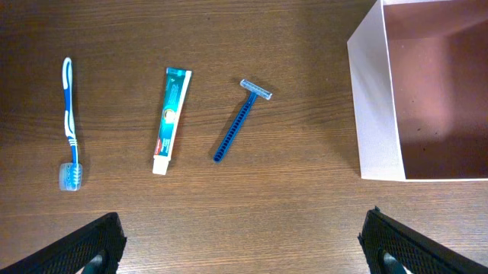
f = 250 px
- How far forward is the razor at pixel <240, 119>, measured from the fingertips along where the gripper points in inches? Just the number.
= 9.2
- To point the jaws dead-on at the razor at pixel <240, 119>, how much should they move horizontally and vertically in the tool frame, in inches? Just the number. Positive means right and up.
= [-0.2, -2.0]
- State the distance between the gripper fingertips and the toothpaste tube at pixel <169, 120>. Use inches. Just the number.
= 9.9
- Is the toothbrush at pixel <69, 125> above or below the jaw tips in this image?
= above
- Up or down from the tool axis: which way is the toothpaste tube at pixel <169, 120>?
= down
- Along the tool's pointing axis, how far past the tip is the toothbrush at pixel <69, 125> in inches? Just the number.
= 9.2
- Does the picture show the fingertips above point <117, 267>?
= yes
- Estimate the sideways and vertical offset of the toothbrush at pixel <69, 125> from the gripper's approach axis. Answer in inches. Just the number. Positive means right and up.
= [-9.3, -2.3]
